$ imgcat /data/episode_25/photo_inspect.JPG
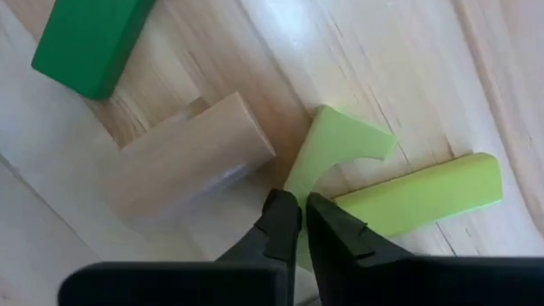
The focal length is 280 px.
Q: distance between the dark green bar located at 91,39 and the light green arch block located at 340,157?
10.0 centimetres
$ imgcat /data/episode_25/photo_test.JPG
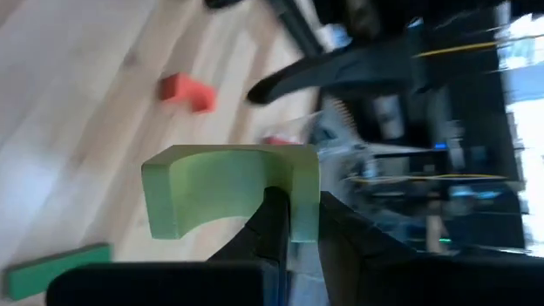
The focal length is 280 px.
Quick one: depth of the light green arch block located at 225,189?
12.5 centimetres
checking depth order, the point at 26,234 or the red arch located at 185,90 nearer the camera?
the point at 26,234
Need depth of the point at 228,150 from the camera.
12.1 centimetres
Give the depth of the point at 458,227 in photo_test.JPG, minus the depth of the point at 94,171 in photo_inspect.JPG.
282.8 centimetres
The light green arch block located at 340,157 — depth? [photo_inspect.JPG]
10.8 centimetres
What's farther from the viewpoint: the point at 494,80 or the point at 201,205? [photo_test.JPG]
the point at 494,80
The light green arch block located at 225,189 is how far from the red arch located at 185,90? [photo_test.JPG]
24.7 centimetres
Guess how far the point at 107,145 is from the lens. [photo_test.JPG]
29.1 centimetres
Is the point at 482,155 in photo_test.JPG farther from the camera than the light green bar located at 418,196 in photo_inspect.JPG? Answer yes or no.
yes
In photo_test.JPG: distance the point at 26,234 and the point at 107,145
10.0 centimetres
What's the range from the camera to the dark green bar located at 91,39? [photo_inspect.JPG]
10.1 centimetres
